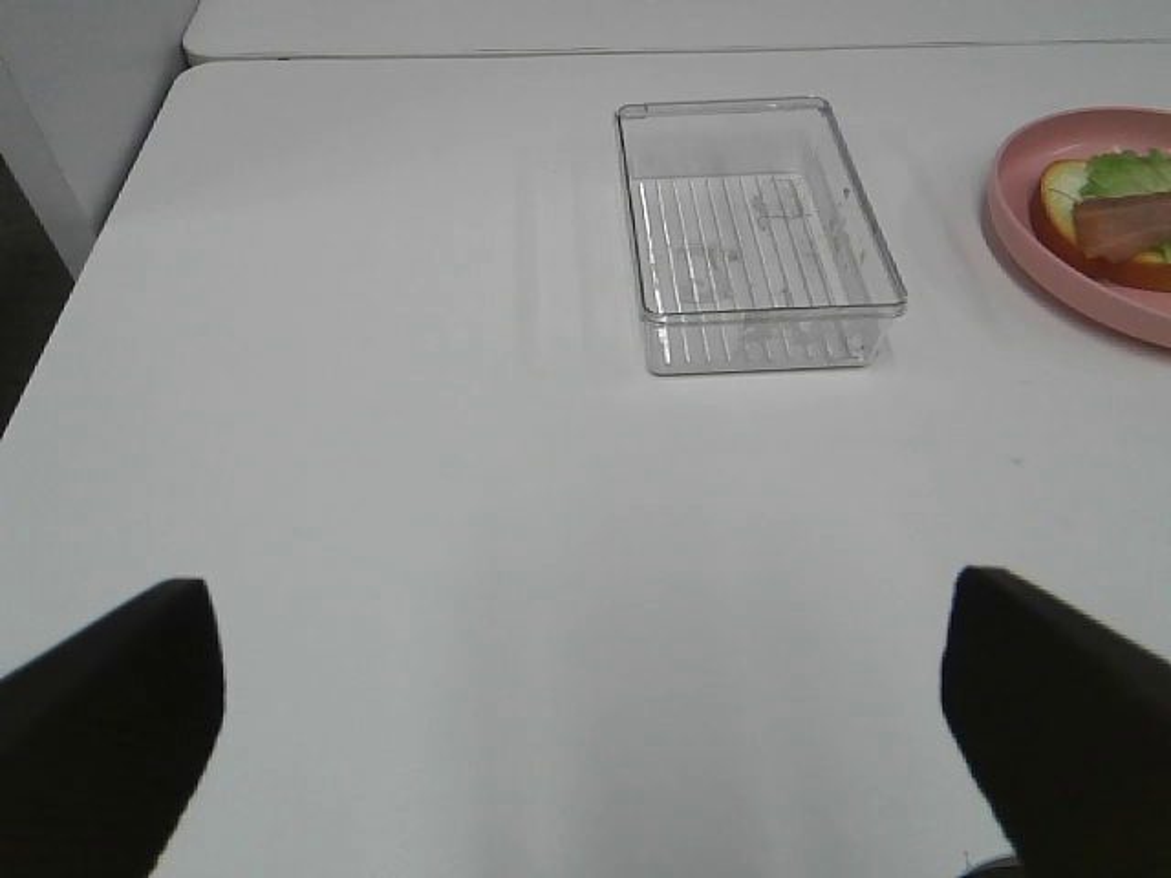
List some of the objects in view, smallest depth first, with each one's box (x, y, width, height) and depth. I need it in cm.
1. pink plate: [986, 108, 185, 240], 47.6 cm
2. sandwich: [1030, 150, 141, 143], 51.2 cm

